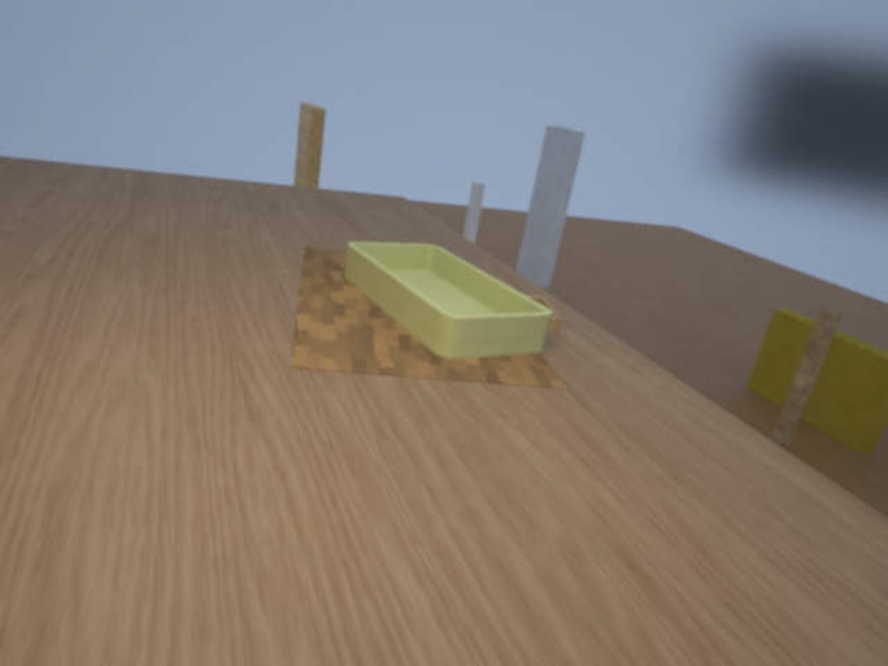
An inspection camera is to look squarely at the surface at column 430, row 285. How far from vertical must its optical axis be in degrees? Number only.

0

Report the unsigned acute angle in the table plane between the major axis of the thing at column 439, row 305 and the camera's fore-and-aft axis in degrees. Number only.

33

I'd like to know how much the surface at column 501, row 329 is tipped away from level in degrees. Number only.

90

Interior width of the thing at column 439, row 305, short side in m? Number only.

0.108

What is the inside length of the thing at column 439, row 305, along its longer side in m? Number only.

0.230

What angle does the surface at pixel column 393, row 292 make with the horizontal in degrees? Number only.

90

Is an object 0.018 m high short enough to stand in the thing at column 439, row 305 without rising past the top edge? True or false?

True

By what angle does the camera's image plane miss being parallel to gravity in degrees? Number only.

20

